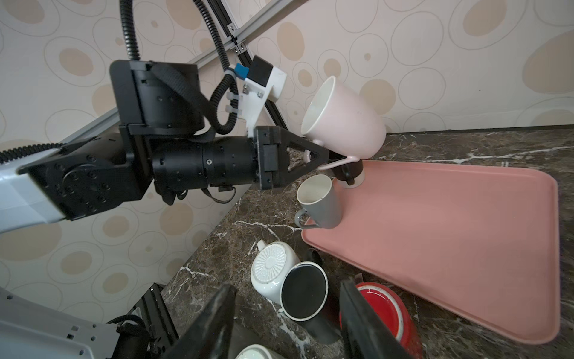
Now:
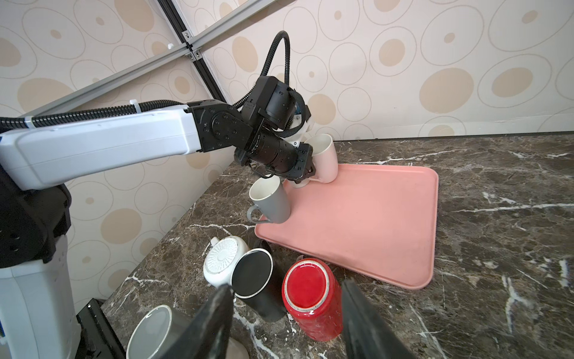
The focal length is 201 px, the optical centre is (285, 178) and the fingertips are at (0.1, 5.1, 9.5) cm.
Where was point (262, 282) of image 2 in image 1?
[317, 305]
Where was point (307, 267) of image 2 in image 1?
[372, 295]
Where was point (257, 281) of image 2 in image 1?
[310, 302]
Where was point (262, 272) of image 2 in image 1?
[316, 293]
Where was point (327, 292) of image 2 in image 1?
[401, 332]
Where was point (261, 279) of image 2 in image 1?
[315, 300]
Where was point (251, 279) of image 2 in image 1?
[304, 298]
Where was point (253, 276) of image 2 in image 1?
[305, 295]
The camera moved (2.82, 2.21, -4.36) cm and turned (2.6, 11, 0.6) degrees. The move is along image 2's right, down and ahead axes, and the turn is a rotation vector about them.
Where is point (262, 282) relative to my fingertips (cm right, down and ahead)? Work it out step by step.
In image 1: (317, 305)
Lens distortion: small
Without the rotation = (317, 305) rotated by (-2.6, -11, -0.6) degrees = (280, 316)
Shift in y = 316 - 282 = 34 px
Pixels from centre = 316 - 178 = 138 px
Depth = (focal length · move down - pixels from centre · move ahead) / shift = (201 · 2.21 - 138 · (-4.36)) / 34 = (444.21 - (-601.68)) / 34 = 1045.89 / 34 = 30.8 cm
Right of the camera ≈ -3.6 cm
Down from the camera ≈ 15.0 cm
Offset = (right, down, depth) - fingertips = (-3.6, 15.0, 30.8) - (0.1, 5.1, 9.5) = (-3.7, 9.9, 21.3) cm
If I closed now, would that point be between the fingertips? no
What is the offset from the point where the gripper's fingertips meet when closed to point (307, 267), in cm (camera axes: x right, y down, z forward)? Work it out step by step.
In image 1: (372, 295)
Lens distortion: small
Without the rotation = (372, 295) rotated by (-2.6, -11, -0.6) degrees = (332, 299)
Shift in y = 299 - 267 = 32 px
Pixels from centre = 299 - 178 = 121 px
Depth = (focal length · move down - pixels from centre · move ahead) / shift = (201 · 2.21 - 121 · (-4.36)) / 32 = (444.21 - (-527.56)) / 32 = 971.77 / 32 = 30.4 cm
Right of the camera ≈ 3.2 cm
Down from the camera ≈ 12.6 cm
Offset = (right, down, depth) - fingertips = (3.2, 12.6, 30.4) - (0.1, 5.1, 9.5) = (3.1, 7.5, 20.9) cm
If I closed now, would that point be between the fingertips? no
